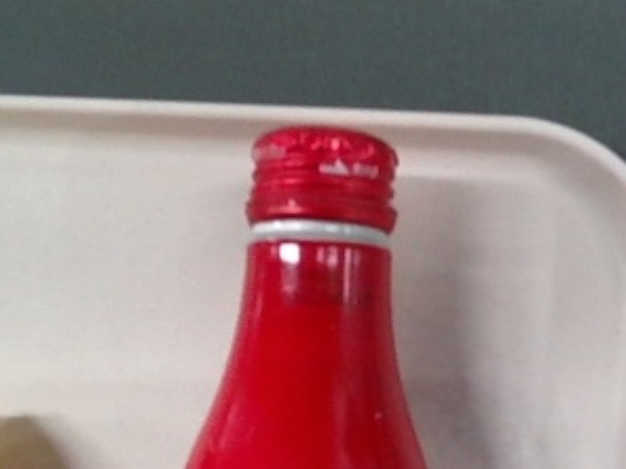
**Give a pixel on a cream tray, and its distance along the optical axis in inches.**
[569, 336], 6.8 in

